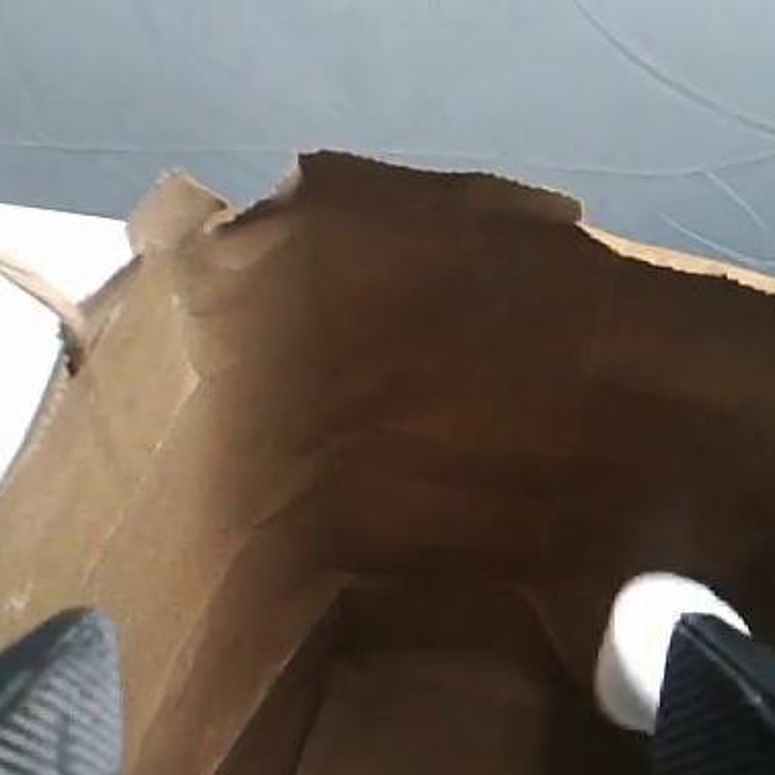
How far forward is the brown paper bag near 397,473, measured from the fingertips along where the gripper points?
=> roughly 185 millimeters
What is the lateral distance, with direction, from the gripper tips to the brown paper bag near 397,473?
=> 8 millimeters right
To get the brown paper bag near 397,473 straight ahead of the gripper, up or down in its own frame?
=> down
